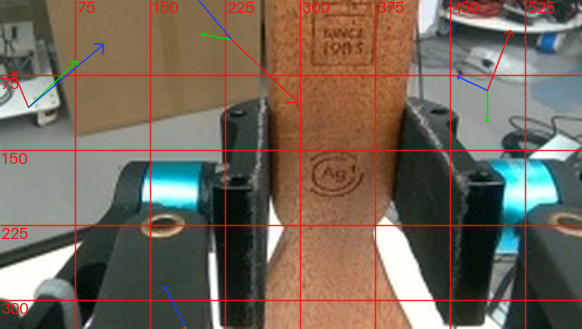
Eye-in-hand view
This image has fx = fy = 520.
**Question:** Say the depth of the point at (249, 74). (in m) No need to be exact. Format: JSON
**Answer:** {"estimate_m": 2.1}

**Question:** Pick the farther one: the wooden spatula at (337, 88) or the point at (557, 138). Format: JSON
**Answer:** {"estimate": "point at (557, 138)"}

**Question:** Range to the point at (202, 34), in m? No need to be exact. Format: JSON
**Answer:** {"estimate_m": 1.9}

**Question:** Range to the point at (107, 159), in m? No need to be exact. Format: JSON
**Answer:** {"estimate_m": 1.8}

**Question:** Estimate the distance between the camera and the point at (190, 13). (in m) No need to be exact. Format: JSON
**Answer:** {"estimate_m": 1.8}

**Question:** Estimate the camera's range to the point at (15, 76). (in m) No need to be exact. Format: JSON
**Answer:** {"estimate_m": 2.0}

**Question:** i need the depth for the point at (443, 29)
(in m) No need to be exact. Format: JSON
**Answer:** {"estimate_m": 2.9}

